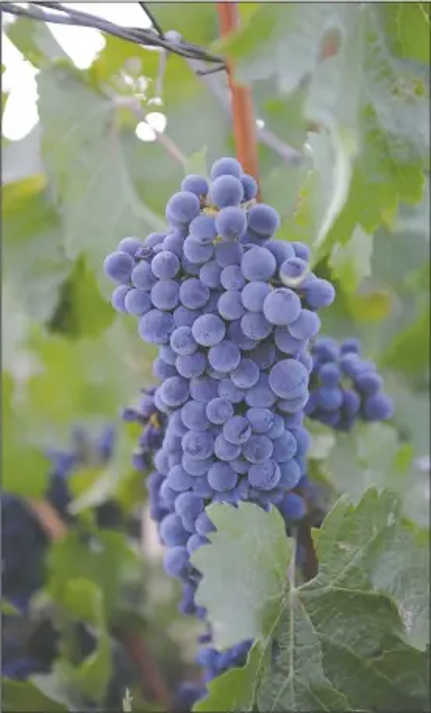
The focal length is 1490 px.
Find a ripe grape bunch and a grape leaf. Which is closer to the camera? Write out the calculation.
Ripe grape bunch: pixel (224, 347), depth ≈ 55.1 cm
Grape leaf: pixel (88, 167), depth ≈ 69.9 cm
Depths: 55.1 < 69.9
Answer: ripe grape bunch
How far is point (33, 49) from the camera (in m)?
0.698
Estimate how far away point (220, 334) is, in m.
0.550
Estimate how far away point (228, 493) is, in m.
0.578
